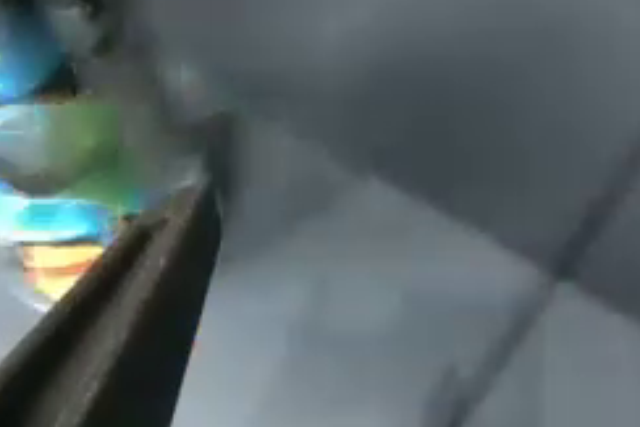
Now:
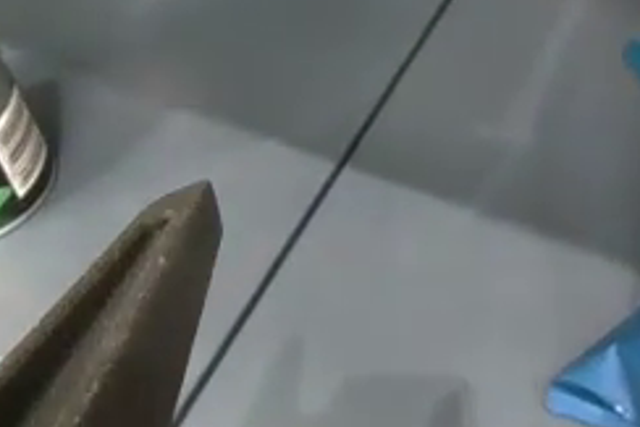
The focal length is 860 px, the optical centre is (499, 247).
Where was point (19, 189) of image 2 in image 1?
hidden
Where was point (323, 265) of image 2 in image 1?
[523, 414]
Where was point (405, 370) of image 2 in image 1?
out of view
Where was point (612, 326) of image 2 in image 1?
out of view
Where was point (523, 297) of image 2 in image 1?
out of view
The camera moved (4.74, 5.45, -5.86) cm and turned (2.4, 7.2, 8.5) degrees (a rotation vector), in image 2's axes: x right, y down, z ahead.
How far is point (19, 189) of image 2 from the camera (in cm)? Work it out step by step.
Same point in image 1: hidden, so can't triangulate
Estimated depth ≈ 30.5 cm
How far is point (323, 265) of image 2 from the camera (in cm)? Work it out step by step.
Same point in image 1: (523, 414)
Lens distortion: small
Corrected for the turn = (523, 414) rotated by (-2.4, -7.2, -8.5) degrees = (442, 455)
Parallax in y = 455 − 265 = 190 px
Pixels from centre = 455 − 247 = 208 px
Depth = (focal length × move down − pixels from centre × move ahead) / parallax = (860 × 5.45 − 208 × (-5.86)) / 190 = (4687 − (-1218.88)) / 190 = 5905.88 / 190 = 31.1 cm
